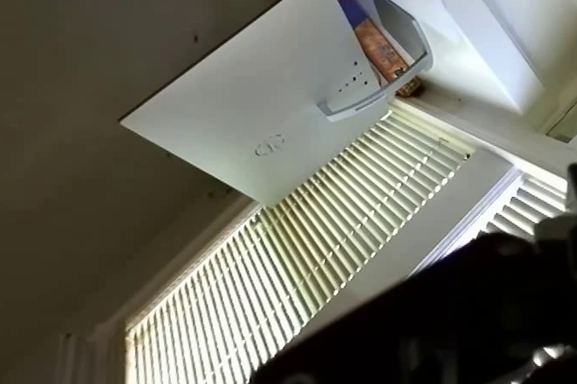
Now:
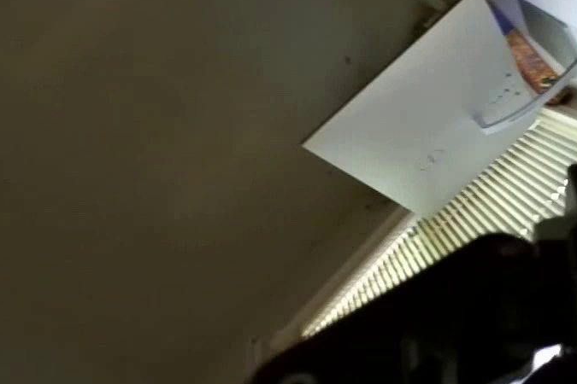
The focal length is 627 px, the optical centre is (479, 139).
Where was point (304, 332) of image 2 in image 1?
[128, 325]
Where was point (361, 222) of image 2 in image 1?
[202, 210]
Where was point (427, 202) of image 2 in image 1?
[269, 190]
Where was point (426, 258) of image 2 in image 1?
[266, 247]
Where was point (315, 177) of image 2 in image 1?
[153, 161]
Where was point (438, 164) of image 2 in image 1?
[280, 149]
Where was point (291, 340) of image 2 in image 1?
[112, 334]
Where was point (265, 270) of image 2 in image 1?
[89, 259]
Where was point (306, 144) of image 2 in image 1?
[125, 121]
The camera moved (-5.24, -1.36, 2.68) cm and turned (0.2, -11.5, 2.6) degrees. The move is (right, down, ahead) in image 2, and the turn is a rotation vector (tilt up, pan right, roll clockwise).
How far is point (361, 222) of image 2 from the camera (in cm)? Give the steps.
Same point in image 1: (202, 210)
Lens distortion: small
Without the rotation = (202, 210) rotated by (-0.2, 11.5, -2.6) degrees = (345, 217)
Disparity in x = 345 - 361 = -16 px
Pixels from centre = 345 - 479 = -134 px
Depth = (focal length × move right - pixels from centre × move ahead) / disparity = (627 × (-5.24) - (-134) × 2.68) / (-16) = (-3285.48 - (-359.12)) / (-16) = -2926.36 / (-16) = 182.9 cm
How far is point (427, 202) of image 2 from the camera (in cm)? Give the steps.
Same point in image 1: (269, 190)
Lens distortion: small
Without the rotation = (269, 190) rotated by (-0.2, 11.5, -2.6) degrees = (404, 196)
Disparity in x = 404 - 427 = -23 px
Pixels from centre = 404 - 479 = -75 px
Depth = (focal length × move right - pixels from centre × move ahead) / disparity = (627 × (-5.24) - (-75) × 2.68) / (-23) = (-3285.48 - (-201)) / (-23) = -3084.48 / (-23) = 134.1 cm
